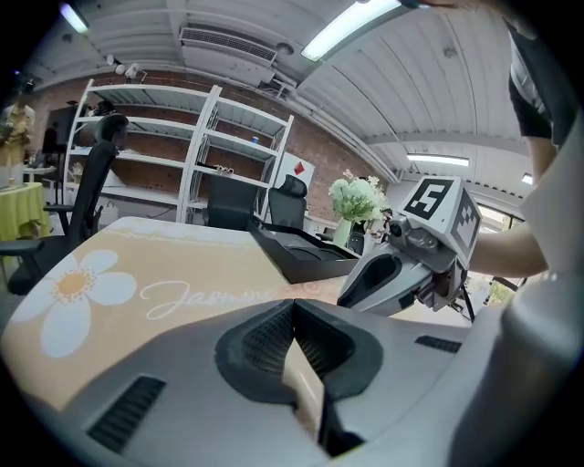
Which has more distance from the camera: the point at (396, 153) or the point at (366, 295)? point at (396, 153)
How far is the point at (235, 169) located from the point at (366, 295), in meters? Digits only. 2.29
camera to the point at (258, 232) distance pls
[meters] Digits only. 0.36
